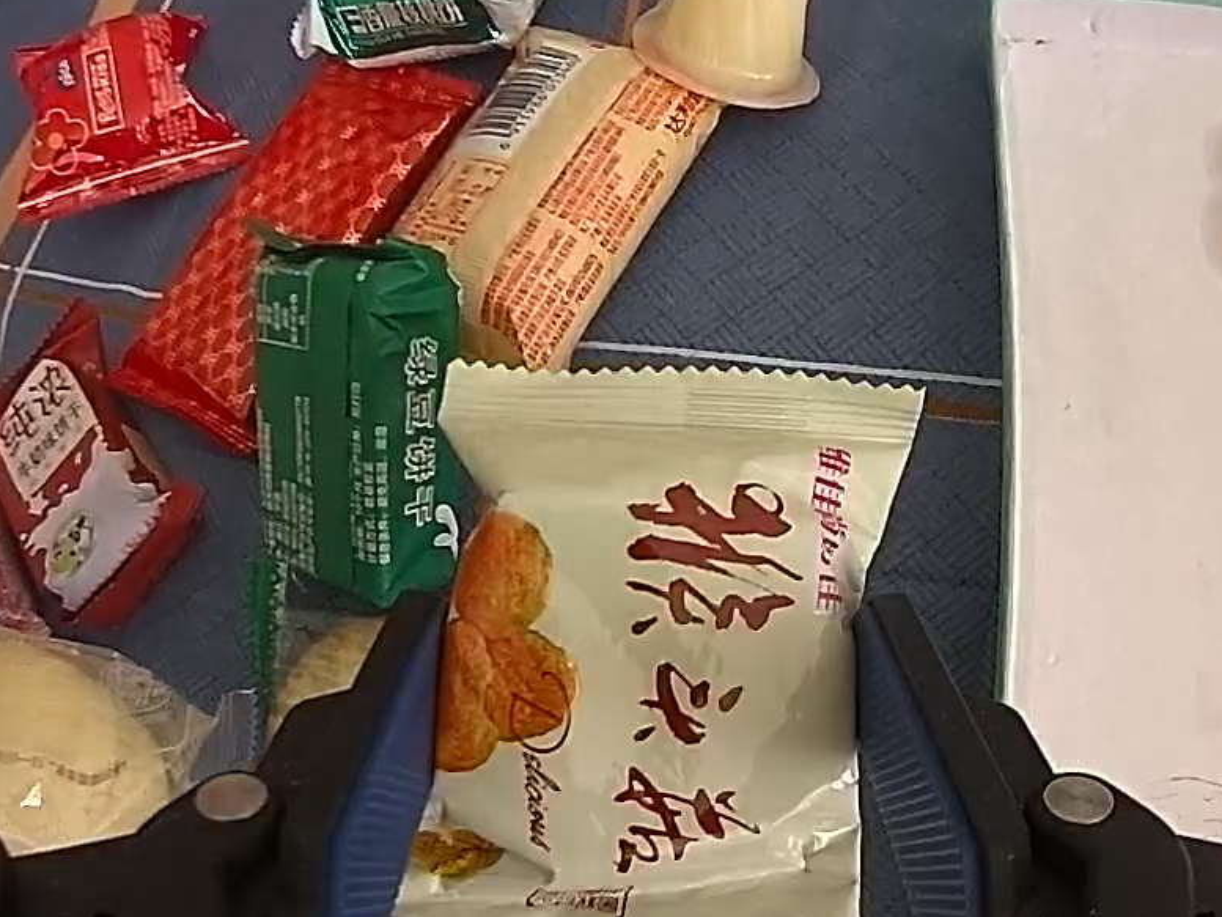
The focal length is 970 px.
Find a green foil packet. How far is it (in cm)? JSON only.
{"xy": [351, 431], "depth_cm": 18.5}
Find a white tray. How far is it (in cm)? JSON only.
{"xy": [1012, 353], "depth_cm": 17.2}
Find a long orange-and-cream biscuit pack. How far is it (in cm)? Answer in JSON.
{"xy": [571, 180], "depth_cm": 21.1}
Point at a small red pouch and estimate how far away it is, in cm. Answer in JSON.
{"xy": [115, 109], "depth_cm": 25.3}
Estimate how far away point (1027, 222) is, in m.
0.209
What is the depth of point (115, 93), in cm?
25.4
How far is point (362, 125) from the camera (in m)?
0.258
